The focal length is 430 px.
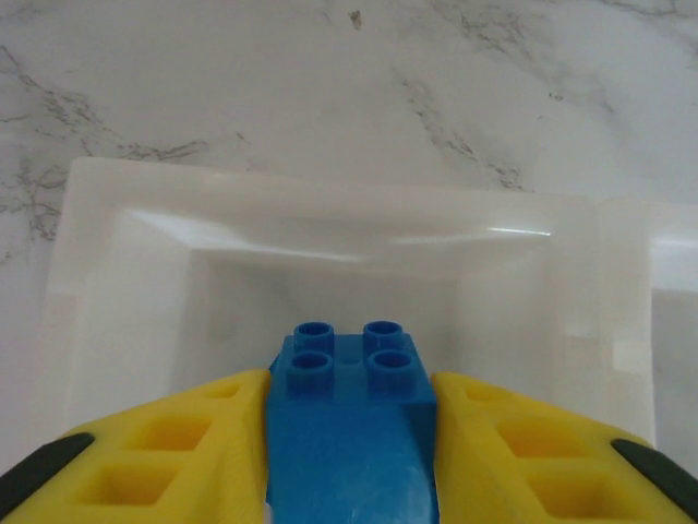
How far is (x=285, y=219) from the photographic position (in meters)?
0.102

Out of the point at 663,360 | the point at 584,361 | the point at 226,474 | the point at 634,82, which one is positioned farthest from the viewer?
the point at 634,82

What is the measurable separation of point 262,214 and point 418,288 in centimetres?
8.6

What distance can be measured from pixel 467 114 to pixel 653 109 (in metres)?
0.083

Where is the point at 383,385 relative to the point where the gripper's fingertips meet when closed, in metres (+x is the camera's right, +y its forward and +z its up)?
(0.006, -0.012, 0.005)

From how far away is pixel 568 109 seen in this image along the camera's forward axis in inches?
7.27

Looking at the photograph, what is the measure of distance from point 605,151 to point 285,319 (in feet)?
0.502

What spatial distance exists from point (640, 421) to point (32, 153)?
22.9 cm

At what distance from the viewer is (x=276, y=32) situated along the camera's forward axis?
190 millimetres

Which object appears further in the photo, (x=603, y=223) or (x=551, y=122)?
(x=551, y=122)

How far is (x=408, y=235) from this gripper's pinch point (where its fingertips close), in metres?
0.039

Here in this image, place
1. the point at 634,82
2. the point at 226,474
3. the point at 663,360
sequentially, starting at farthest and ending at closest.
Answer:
the point at 634,82 > the point at 663,360 > the point at 226,474

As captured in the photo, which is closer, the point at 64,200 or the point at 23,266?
the point at 64,200

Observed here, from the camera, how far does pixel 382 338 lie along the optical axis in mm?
100

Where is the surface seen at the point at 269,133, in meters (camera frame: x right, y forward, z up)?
(-0.033, 0.182, 0.054)

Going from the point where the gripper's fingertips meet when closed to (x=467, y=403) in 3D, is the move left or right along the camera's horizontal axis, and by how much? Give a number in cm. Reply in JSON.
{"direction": "right", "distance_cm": 2.0}

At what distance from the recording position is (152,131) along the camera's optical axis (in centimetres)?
18.1

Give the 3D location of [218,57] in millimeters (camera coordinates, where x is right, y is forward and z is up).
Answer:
(-57, 187, 90)

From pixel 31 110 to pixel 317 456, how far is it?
7.66 inches

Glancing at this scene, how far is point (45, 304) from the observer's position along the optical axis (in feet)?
0.300

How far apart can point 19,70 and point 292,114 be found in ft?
0.401

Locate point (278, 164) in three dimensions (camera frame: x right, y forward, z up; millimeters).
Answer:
(-29, 179, 40)

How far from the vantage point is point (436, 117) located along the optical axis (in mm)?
184

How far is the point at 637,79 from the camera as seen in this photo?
0.615 feet

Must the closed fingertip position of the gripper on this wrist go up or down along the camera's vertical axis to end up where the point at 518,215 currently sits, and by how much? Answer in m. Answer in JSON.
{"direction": "up", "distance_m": 0.040}

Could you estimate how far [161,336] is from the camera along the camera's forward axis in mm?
128

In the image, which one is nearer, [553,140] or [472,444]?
[472,444]
